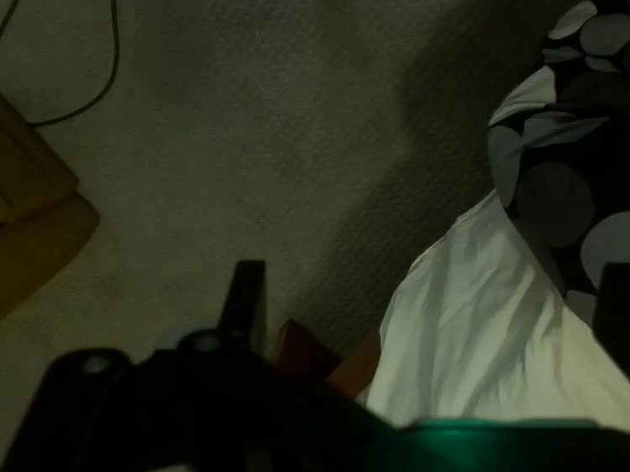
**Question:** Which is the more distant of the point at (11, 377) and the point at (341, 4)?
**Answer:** the point at (11, 377)

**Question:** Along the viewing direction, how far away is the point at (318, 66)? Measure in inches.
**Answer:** 41.0 in

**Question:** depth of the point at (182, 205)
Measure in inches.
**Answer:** 45.8 in

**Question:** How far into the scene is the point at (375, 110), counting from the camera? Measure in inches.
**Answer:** 41.5 in

